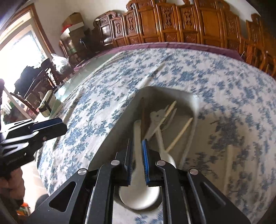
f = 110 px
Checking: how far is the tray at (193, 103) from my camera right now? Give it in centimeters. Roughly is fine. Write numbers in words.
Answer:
Eighteen centimetres.
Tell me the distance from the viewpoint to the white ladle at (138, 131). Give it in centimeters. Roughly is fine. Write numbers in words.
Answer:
Nineteen centimetres.
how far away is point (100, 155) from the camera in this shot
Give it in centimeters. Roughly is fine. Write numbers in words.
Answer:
Fifteen centimetres.
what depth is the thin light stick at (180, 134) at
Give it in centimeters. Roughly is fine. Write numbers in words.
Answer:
Eighteen centimetres.
